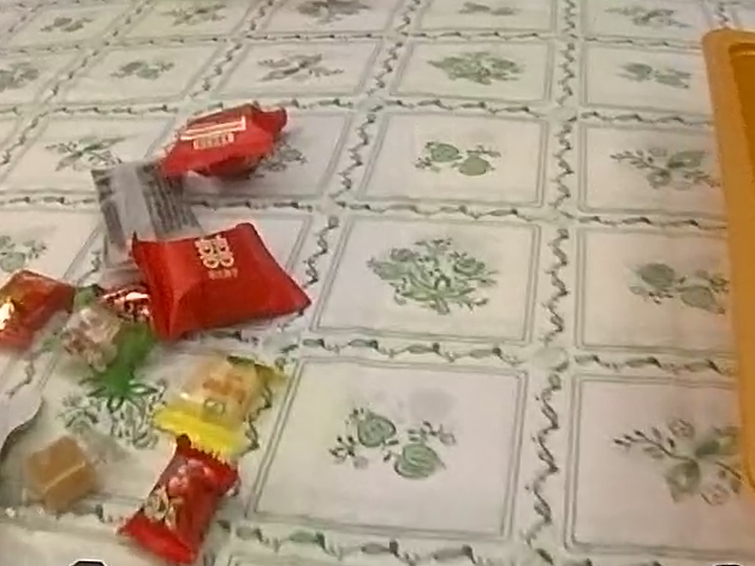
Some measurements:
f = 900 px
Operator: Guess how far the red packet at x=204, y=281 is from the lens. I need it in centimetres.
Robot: about 33.0 centimetres
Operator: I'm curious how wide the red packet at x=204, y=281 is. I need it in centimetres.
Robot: about 3.6 centimetres
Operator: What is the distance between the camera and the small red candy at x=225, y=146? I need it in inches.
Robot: about 15.7 inches
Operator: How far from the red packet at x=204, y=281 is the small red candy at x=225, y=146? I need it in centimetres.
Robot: about 9.7 centimetres
